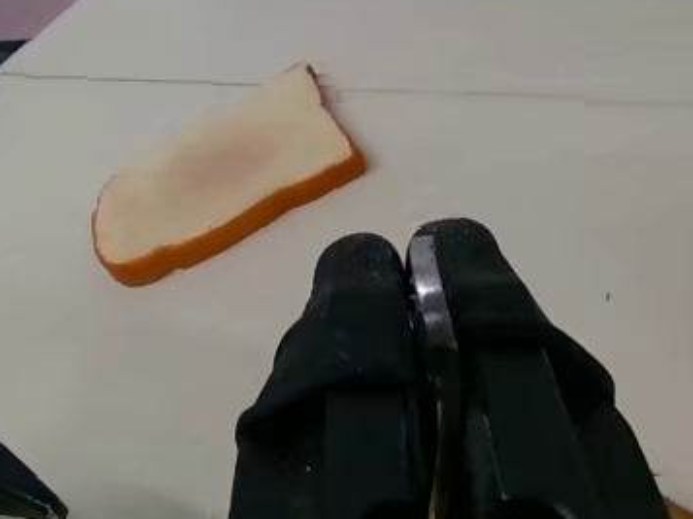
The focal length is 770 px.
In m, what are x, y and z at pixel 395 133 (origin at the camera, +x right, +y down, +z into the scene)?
(0.023, -0.060, 0.360)

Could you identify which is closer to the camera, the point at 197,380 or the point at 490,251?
the point at 490,251

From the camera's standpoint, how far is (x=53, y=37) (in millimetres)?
670

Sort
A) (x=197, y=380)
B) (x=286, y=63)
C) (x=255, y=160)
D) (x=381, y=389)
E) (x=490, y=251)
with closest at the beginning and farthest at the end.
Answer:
(x=381, y=389)
(x=490, y=251)
(x=197, y=380)
(x=255, y=160)
(x=286, y=63)

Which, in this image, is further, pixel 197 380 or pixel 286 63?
pixel 286 63

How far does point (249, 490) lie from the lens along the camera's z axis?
6.4 centimetres

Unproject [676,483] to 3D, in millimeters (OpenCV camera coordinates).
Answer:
(86, 58, 205)

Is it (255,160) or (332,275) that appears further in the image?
(255,160)

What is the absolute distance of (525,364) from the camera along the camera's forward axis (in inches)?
2.74

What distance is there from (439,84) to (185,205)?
0.450 feet

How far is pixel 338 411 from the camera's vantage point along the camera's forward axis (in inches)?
2.58

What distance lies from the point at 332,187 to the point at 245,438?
28.1cm

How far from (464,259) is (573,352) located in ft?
0.056

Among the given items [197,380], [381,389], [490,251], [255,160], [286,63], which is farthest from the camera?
[286,63]

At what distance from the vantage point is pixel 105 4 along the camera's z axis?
2.199 feet

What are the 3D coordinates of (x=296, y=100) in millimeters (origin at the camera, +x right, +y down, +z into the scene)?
(-26, -82, 390)

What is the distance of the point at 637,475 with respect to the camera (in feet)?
0.213

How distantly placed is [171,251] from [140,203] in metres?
0.049

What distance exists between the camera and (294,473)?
0.216 feet

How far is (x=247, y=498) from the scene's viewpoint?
2.51 inches

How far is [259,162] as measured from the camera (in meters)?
0.365

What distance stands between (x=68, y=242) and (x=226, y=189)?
10.8 centimetres

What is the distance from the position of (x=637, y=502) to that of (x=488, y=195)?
250mm
